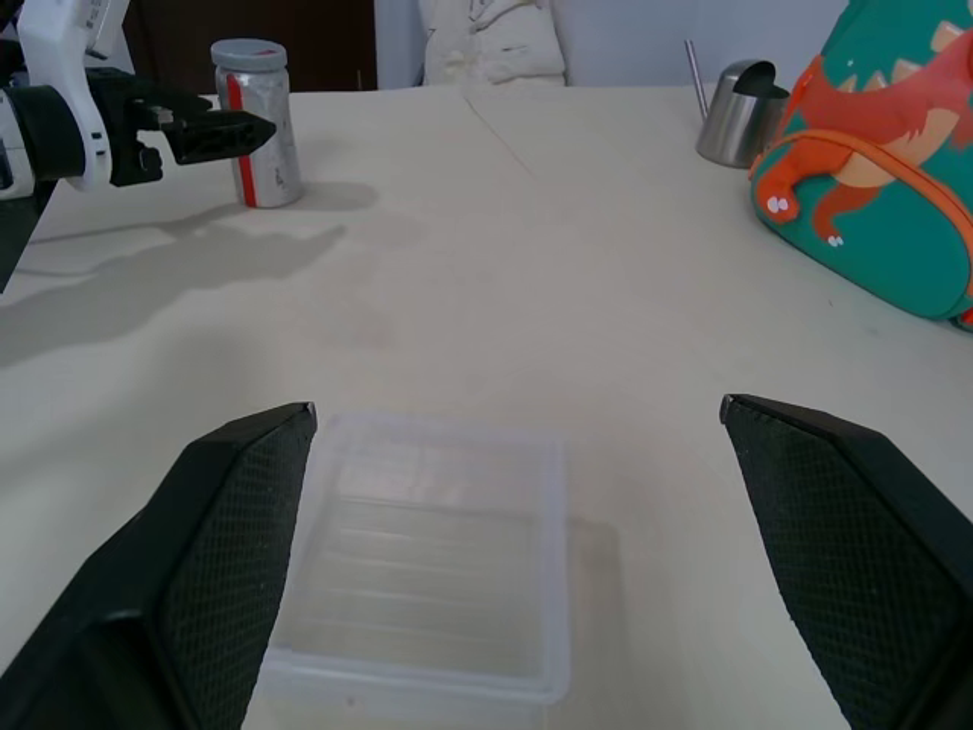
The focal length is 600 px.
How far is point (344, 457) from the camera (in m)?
0.287
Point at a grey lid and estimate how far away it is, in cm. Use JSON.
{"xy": [237, 53], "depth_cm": 41.6}
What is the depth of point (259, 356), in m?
0.338
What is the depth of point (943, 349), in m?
0.403
